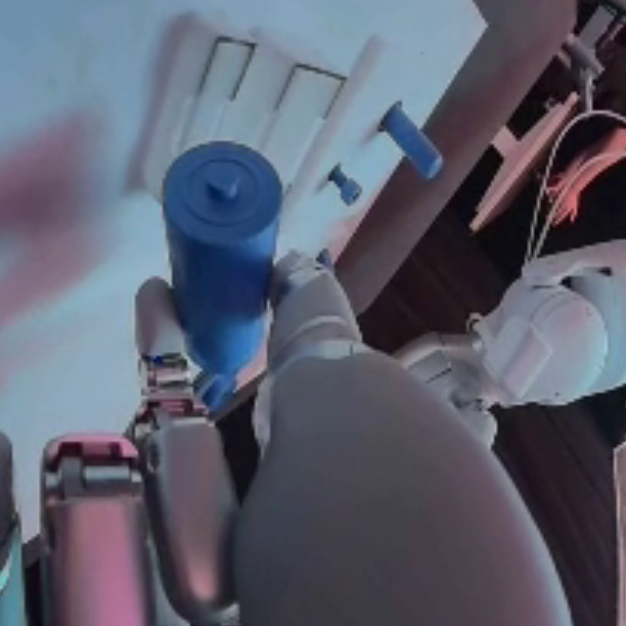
[request] How much distance separates the camera from the spot at pixel <112, 412>?
[a] 246 millimetres
[b] 479 millimetres
[reply] a
[request] camera to the small blue pin located at <412, 139> distance pls
[a] 540 millimetres
[b] 255 millimetres
[c] 1144 millimetres
[reply] b
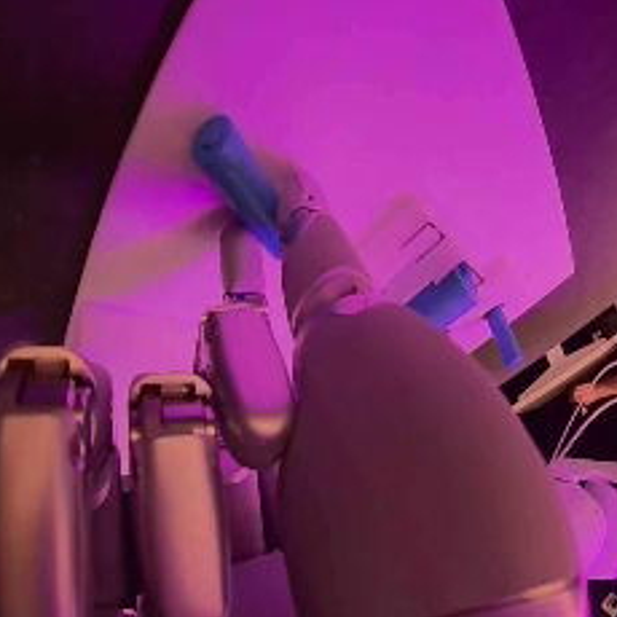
[request] How much distance separates the camera from the small blue peg located at <234, 181>?
[a] 107 millimetres
[b] 199 millimetres
[reply] a
[request] camera to the spot at pixel <245, 63> distance pls
[a] 93 millimetres
[b] 49 millimetres
[reply] a
